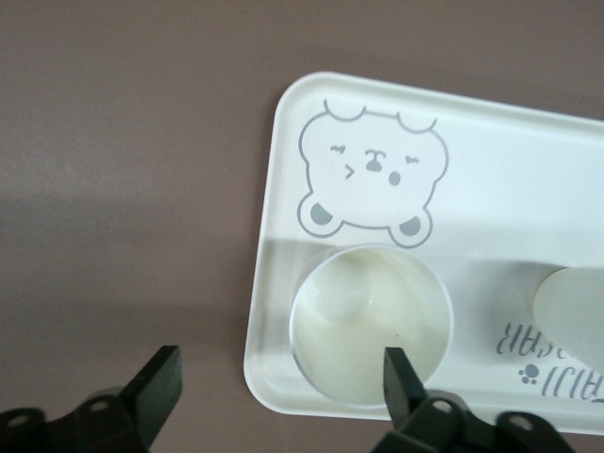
The tray at x=489, y=191: which way does the cup at x=372, y=297 have to move to get there, right or left?
right
To reach the cup at x=372, y=297 in this image, which way should the tray at x=489, y=191 go vertically?
down
Is 0.06 m of forward travel enough to carry the fingertips beyond the point where they line up with the tray at x=489, y=191?
no
